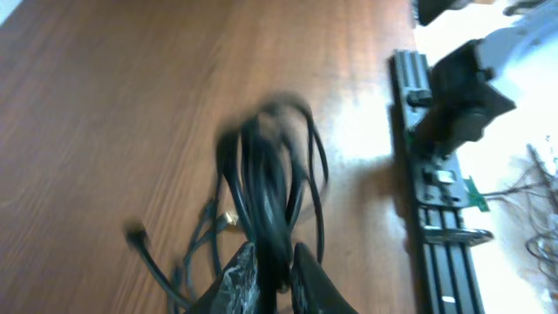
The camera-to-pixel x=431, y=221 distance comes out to 365 mm.
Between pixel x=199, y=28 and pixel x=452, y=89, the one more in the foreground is pixel x=452, y=89.
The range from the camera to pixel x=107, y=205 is 376 mm.
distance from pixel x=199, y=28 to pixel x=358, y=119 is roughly 353 mm
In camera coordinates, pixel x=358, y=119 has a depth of 463 mm.
